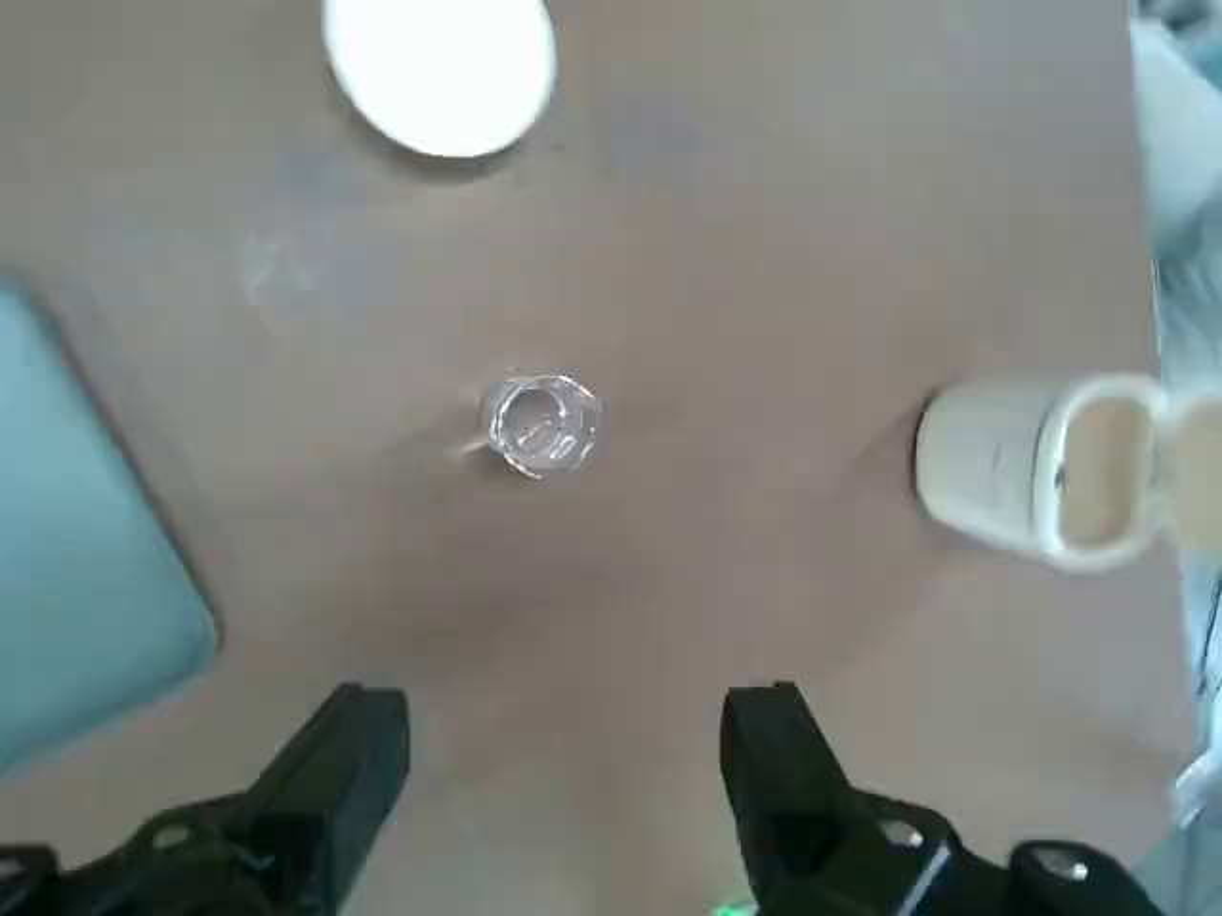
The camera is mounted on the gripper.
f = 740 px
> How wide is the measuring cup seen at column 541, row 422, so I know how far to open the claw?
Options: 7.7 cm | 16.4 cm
7.7 cm
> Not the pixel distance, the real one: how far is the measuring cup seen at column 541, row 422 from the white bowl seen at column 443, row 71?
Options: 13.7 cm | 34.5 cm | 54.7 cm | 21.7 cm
21.7 cm
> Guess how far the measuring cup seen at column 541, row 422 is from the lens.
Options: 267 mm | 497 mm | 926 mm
497 mm
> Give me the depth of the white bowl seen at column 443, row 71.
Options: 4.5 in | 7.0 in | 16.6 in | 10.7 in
16.6 in
